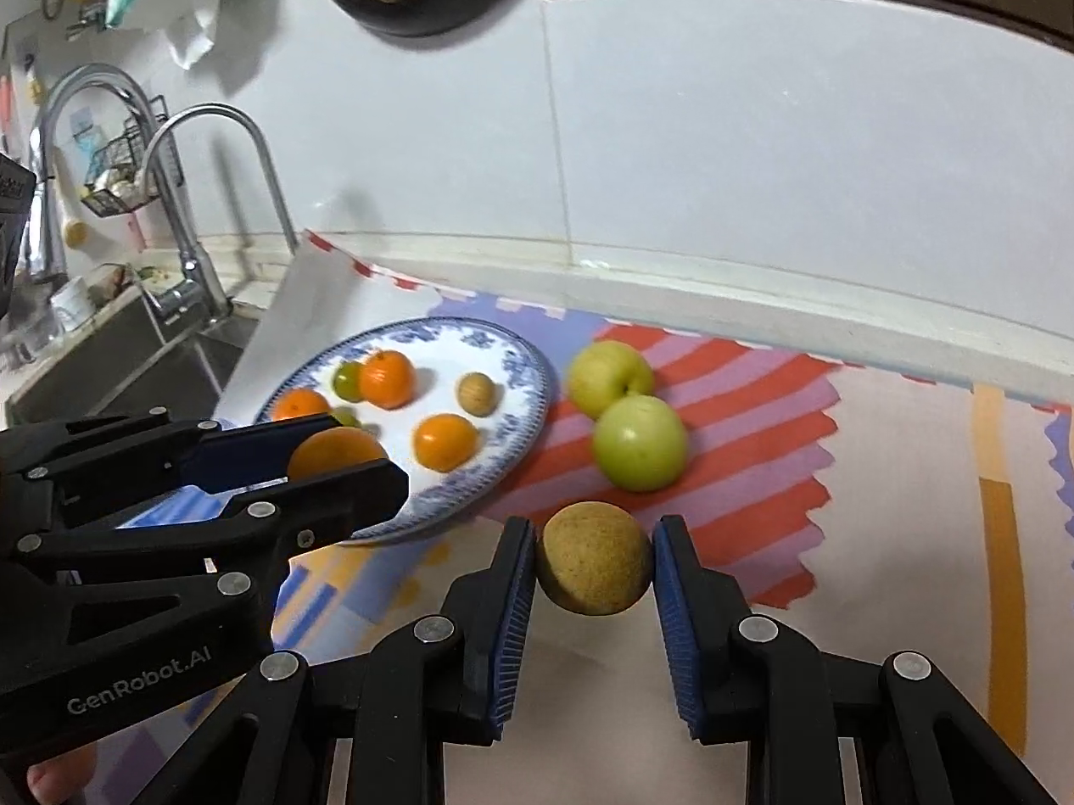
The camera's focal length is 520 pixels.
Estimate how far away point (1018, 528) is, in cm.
21.6
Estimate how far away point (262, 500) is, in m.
0.107
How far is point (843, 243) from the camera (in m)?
0.298
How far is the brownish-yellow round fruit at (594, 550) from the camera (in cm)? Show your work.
True span ≈ 2.6 cm
Edge pixels: (594, 501), (594, 617)
Span in the image = 617 − 501 = 116 px
Distance from the camera = focal length × true span / span in the image = 520 × 2.6 / 116 = 11.7 cm
